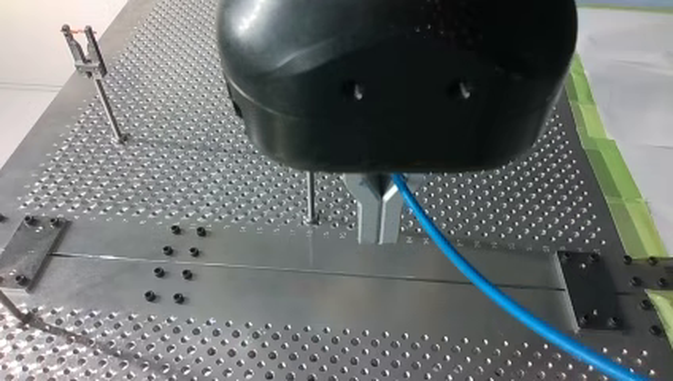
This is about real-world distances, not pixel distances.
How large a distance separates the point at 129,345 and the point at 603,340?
480 millimetres

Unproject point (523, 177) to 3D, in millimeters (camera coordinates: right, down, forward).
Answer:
(243, -38, 650)

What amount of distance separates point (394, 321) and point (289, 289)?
117 millimetres

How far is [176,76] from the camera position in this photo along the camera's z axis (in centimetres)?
78.1

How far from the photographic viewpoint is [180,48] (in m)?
0.84

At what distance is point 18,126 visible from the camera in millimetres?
1698

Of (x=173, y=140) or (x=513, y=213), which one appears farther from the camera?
(x=173, y=140)

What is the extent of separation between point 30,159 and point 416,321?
1.786 ft

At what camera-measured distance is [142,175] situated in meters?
0.63

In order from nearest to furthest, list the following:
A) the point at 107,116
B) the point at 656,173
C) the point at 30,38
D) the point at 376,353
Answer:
1. the point at 376,353
2. the point at 656,173
3. the point at 107,116
4. the point at 30,38

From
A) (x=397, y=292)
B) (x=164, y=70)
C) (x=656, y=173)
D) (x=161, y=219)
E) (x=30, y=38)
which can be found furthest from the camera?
(x=30, y=38)

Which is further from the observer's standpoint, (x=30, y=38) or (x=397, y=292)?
(x=30, y=38)

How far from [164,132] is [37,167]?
16.6 centimetres

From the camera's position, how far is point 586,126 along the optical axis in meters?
0.73

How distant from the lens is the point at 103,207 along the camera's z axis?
1.952 feet

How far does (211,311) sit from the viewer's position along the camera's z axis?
0.51m

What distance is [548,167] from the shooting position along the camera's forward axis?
664mm

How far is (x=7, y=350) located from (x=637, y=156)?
31.77 inches

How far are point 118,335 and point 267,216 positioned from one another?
8.13 inches

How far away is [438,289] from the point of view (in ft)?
1.74

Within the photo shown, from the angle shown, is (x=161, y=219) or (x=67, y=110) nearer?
(x=161, y=219)

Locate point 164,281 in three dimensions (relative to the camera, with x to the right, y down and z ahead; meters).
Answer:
(-0.194, 0.083, 0.527)

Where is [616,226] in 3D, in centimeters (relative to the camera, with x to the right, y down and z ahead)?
(34.0, 2.6, 60.0)
